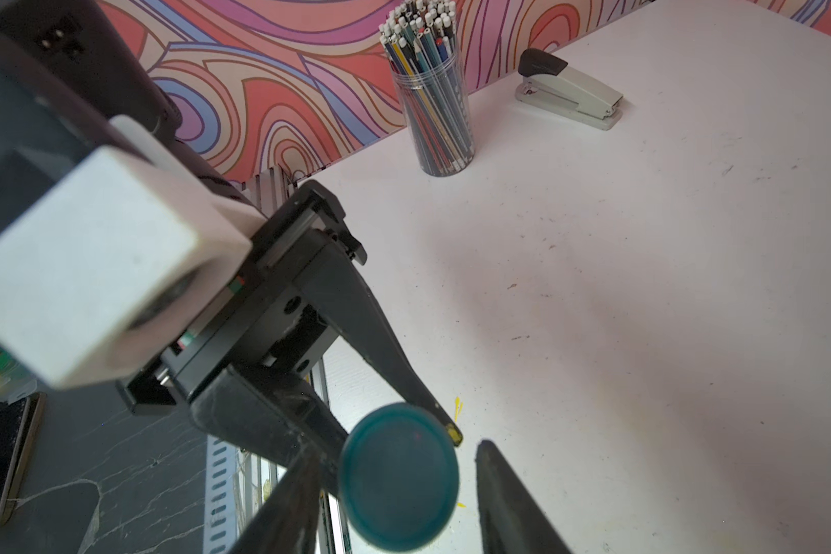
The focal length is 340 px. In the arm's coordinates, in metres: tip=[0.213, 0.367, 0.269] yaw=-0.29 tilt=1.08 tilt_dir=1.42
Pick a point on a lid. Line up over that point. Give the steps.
Lid: at (399, 482)
Spot straight below the gripper: (402, 461)
Offset right in the image ~ -0.001 m
Offset up in the image ~ -0.006 m
Image right, in the arm's axes = (cos(yaw), sin(yaw)) = (cos(-0.29), sin(-0.29)) = (0.958, -0.286)
Image up, in the arm's axes = (-sin(yaw), cos(yaw)) = (0.286, 0.958)
Move = offset right * image right + offset up * image up = -0.001 * (0.958, -0.286) + (-0.006) * (0.286, 0.958) = (-0.003, -0.005) m
Target = tip + move = (0.213, 0.367) + (-0.003, -0.005) = (0.210, 0.362) m
Distance to move = sqrt((-0.003)**2 + (-0.005)**2) = 0.006 m
Lined up already (within 0.02 m)? 0.006 < 0.02, so yes
